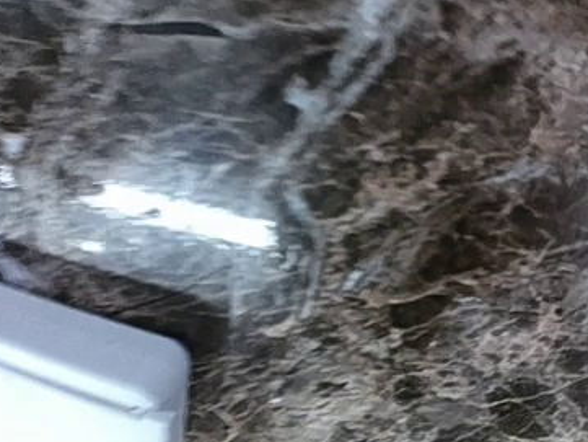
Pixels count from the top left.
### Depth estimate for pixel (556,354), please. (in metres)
0.100

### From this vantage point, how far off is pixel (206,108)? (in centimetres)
9.3

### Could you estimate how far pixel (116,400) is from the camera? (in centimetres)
9.6

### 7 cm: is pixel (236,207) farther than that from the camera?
Yes.

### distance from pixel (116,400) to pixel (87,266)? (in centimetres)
3.0

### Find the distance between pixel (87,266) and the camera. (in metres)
0.111

